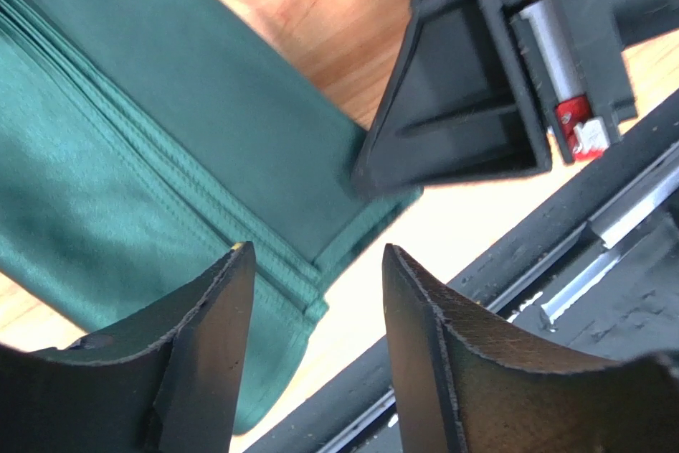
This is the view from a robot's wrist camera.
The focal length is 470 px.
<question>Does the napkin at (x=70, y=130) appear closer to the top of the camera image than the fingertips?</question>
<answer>yes</answer>
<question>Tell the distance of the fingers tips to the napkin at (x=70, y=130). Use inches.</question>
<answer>5</answer>
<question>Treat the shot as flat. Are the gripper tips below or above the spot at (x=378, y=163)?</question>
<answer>below</answer>
